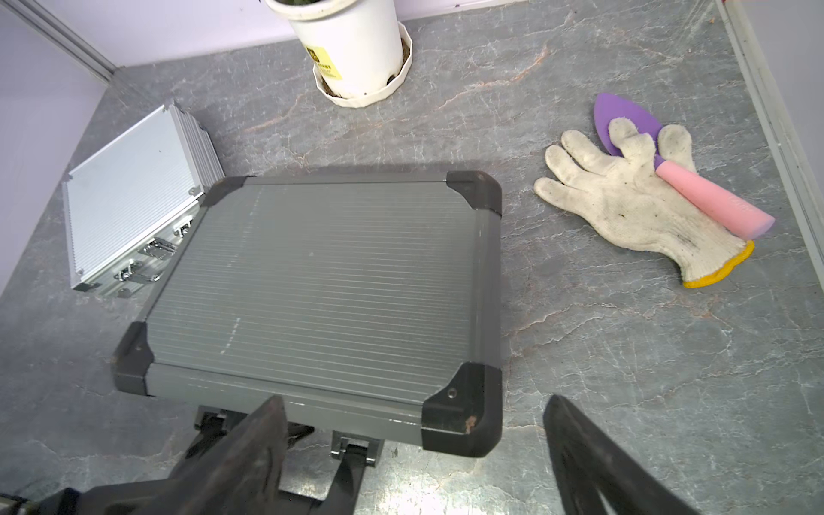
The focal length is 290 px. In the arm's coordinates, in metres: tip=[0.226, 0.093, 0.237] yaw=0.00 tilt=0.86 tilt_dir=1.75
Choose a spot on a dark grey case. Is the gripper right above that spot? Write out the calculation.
Dark grey case: pixel (327, 292)
Spot straight below the gripper: (449, 393)
Error right in the image ≈ -0.103 m
Error up in the image ≈ 0.072 m
Image right, in the arm's axes = (cos(yaw), sin(yaw)) = (cos(0.00), sin(0.00)) = (1.000, 0.000)
Image up, in the arm's axes = (-sin(yaw), cos(yaw)) = (0.000, 1.000)
Move = error right × image right + error up × image up = -0.103 × (1.000, 0.000) + 0.072 × (0.000, 1.000) = (-0.103, 0.072) m
New position = tip + move = (0.226, 0.093) + (-0.103, 0.072) = (0.123, 0.165) m
Length of the move = √((-0.103)² + 0.072²) = 0.126 m
Lined up (within 0.02 m)? 0.126 ≥ 0.02, so no
